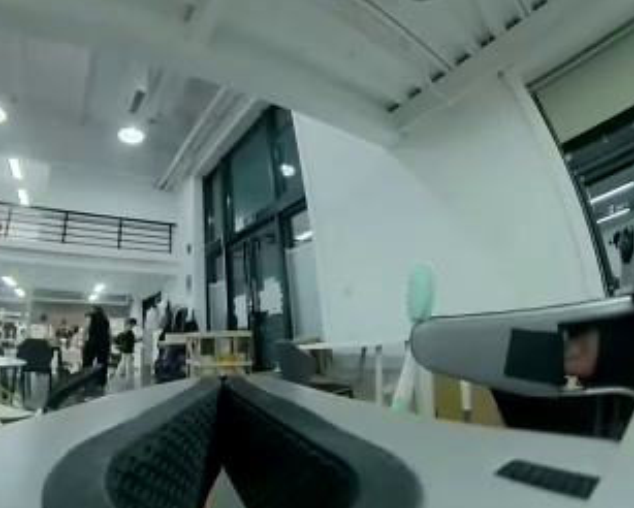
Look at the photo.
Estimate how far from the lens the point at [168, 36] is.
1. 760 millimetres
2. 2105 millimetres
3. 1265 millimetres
3
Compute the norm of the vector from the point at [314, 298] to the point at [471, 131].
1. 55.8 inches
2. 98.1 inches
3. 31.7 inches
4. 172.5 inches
2
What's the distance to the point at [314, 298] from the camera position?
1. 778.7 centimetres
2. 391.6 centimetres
2
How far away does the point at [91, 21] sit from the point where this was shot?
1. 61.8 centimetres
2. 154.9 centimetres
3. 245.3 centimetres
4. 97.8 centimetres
4
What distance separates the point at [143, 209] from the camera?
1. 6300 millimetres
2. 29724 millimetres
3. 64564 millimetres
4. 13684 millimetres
1
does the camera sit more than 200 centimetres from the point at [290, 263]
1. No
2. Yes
2
